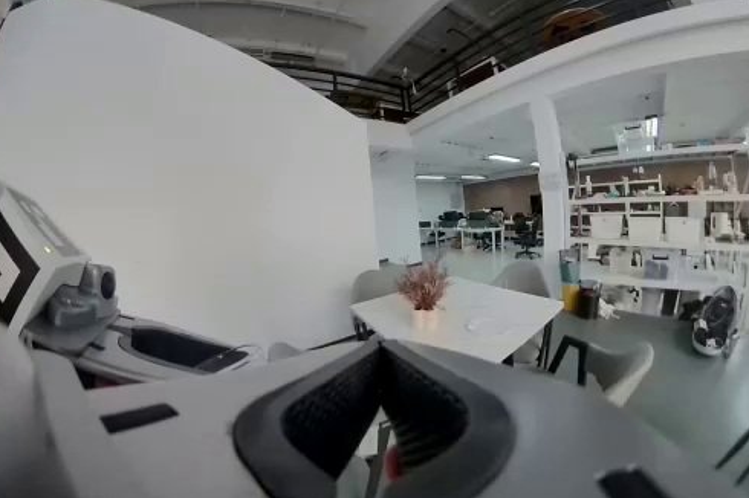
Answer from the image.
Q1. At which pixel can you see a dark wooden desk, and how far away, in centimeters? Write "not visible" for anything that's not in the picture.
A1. not visible

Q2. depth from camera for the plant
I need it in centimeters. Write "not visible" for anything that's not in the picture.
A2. 76.0 centimetres

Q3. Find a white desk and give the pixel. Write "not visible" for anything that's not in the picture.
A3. (482, 316)

